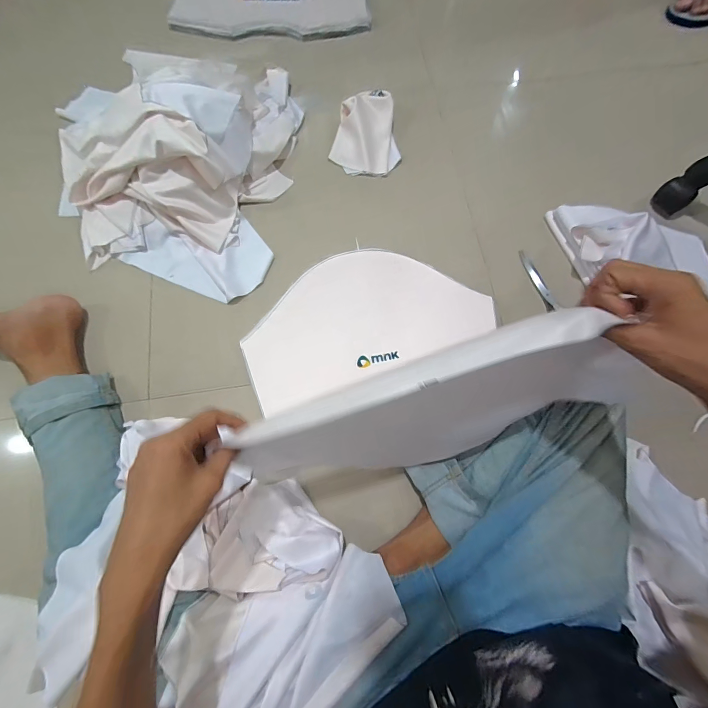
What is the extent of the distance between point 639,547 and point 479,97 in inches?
33.64

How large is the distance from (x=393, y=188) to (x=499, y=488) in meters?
0.562

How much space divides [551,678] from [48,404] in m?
0.644

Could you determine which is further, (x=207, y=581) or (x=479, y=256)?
(x=479, y=256)

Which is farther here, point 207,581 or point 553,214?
point 553,214

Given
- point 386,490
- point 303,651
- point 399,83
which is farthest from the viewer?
point 399,83

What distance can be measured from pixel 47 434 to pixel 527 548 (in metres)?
0.629

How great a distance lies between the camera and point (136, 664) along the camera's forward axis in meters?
0.234

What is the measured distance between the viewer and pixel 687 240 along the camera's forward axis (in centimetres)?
59.0

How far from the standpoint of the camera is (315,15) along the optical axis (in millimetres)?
807

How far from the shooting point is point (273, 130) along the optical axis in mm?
685

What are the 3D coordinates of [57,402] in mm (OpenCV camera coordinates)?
(-412, 68, 481)

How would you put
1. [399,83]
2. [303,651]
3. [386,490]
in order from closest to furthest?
[303,651] < [386,490] < [399,83]

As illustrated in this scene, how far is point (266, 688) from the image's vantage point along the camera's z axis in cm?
35.7

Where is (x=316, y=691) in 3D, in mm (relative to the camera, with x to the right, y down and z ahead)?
(-39, 348, 357)

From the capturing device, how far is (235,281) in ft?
1.999

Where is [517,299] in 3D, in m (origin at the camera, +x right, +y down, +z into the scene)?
(0.288, -0.097, 0.610)

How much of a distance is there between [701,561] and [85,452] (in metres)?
0.830

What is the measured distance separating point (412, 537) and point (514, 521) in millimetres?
130

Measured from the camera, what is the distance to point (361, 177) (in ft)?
2.259

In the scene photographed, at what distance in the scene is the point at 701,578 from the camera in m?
0.439

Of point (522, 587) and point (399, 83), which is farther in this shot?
point (399, 83)

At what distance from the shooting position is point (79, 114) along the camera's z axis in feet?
2.351
